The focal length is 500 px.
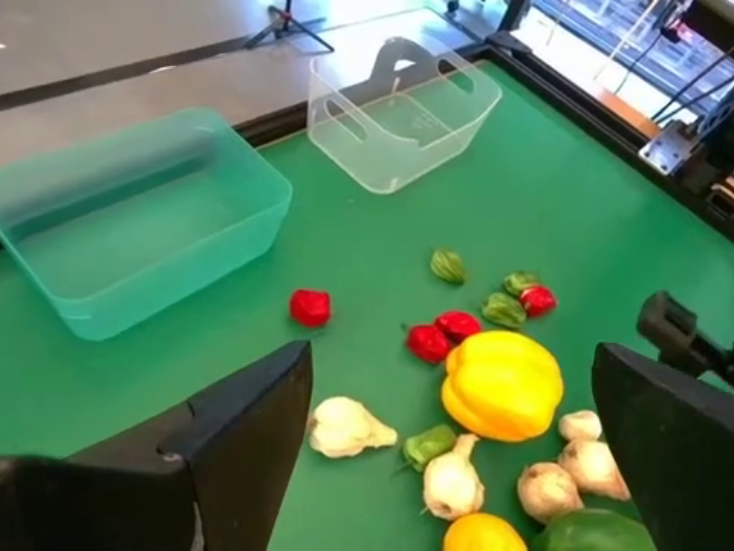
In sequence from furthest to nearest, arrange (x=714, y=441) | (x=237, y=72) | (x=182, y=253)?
(x=237, y=72), (x=182, y=253), (x=714, y=441)

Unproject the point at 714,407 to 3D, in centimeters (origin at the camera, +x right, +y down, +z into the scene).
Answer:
(5.0, 1.9, 6.8)

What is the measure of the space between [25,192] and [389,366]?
293 mm

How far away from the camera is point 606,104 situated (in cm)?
75.6

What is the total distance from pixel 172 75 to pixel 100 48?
0.265 m

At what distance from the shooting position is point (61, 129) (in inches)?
62.43

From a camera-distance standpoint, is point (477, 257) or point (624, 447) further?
point (477, 257)

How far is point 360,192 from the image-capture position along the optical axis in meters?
0.514

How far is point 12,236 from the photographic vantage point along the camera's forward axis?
0.372m

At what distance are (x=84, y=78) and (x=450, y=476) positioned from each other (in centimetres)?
193.7

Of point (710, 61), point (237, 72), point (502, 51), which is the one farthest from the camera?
point (237, 72)

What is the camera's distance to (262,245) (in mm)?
418

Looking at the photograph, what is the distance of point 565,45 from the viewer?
2.917m

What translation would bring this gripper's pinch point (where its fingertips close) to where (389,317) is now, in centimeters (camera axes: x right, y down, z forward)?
(0.4, 1.6, 32.2)

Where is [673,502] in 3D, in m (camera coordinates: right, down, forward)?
(0.047, 0.035, 0.073)

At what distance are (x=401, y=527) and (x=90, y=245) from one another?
1.026 feet

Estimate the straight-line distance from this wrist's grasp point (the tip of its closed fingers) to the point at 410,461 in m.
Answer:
0.266

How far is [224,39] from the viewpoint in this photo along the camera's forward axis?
2.139 meters

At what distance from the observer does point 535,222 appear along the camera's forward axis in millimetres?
560

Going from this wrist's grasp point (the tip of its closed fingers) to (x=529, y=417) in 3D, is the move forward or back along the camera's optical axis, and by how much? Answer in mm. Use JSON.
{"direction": "forward", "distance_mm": 233}

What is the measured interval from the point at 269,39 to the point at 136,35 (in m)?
0.549

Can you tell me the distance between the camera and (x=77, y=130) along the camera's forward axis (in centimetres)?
160.1

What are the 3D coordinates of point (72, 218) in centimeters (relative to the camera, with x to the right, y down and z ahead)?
(-23.2, -4.5, 40.1)

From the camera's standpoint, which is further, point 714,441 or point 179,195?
point 179,195

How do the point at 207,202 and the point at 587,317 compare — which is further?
the point at 587,317

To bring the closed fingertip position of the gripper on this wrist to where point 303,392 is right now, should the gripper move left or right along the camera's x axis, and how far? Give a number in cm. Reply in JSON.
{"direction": "left", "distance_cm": 2.9}

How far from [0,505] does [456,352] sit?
0.355m
